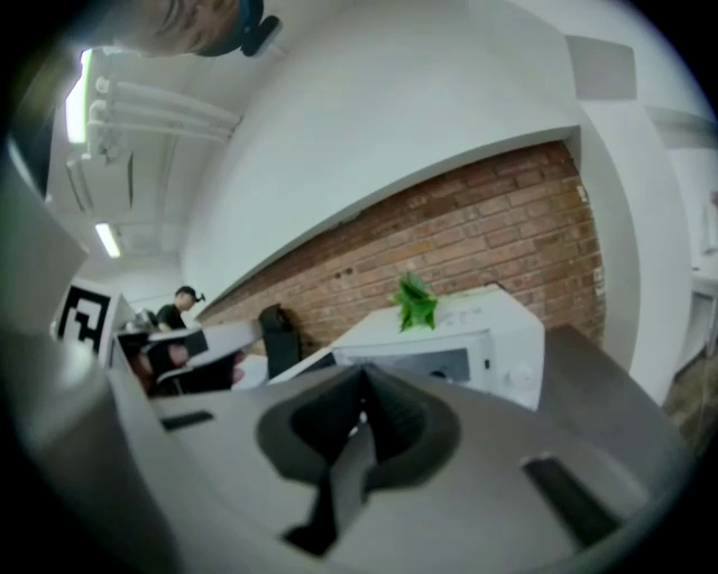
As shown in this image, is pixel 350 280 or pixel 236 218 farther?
pixel 236 218

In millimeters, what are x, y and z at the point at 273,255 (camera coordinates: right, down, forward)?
(-500, -157, 885)

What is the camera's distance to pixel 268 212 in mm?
837

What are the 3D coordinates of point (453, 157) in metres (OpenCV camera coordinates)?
(0.285, -0.388, 0.413)

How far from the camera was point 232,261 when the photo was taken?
1.144 m

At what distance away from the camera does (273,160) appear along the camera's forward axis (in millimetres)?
773

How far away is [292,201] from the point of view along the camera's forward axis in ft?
2.413

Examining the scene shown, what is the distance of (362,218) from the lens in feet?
2.369

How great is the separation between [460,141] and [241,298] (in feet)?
6.210

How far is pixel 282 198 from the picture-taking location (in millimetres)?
769

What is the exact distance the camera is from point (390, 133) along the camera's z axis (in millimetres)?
477

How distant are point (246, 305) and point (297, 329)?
2.442ft

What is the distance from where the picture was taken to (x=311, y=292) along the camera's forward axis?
3.094 ft

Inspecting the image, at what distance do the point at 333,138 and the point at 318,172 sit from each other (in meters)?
0.162

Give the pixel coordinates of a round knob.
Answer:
(516,382)

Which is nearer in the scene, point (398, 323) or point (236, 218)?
point (398, 323)

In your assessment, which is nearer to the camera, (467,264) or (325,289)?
(467,264)

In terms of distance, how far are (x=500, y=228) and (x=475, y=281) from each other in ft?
0.712
